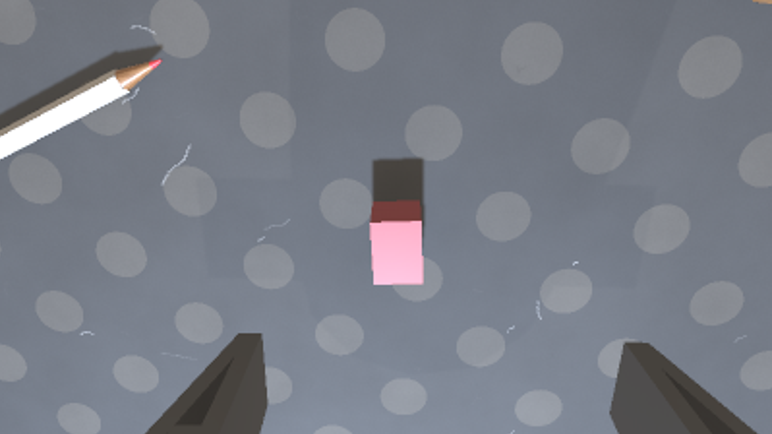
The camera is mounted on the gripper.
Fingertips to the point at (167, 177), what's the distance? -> 14.8 cm
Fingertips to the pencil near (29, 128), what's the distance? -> 17.5 cm
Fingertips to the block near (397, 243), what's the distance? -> 9.4 cm
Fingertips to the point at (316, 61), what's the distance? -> 12.6 cm
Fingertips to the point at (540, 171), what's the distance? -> 12.0 cm
